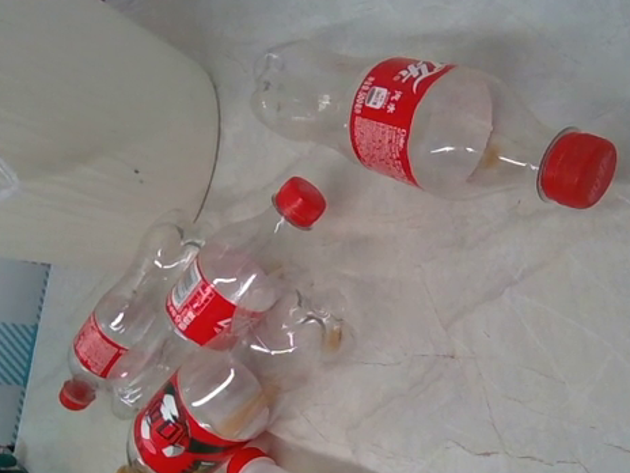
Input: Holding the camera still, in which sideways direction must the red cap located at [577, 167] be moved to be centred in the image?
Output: Left.
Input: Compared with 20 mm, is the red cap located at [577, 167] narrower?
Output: No.
